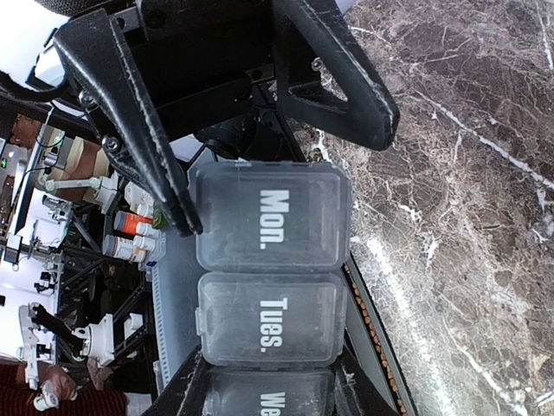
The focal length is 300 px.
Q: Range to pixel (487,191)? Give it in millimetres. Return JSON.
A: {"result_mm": 233}
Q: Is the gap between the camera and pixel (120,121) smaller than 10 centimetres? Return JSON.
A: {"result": true}
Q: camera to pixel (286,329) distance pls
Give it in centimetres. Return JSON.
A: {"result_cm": 7.4}
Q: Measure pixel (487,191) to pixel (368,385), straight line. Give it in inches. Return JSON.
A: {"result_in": 10.1}
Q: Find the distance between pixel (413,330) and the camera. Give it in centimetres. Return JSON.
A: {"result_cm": 25.0}
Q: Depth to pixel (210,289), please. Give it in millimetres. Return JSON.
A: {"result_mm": 74}
